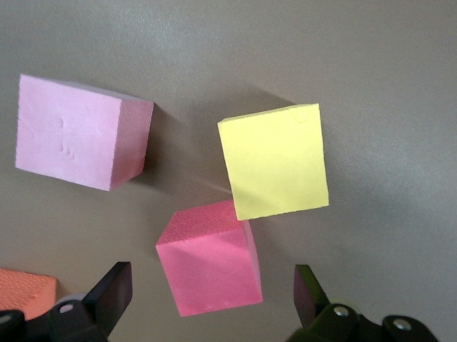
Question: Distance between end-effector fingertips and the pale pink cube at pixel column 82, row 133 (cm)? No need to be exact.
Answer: 12

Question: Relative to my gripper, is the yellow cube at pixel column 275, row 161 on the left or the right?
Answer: right

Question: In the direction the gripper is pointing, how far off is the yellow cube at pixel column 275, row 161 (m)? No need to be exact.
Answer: 0.01

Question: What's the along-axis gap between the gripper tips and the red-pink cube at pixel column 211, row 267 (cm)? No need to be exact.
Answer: 2

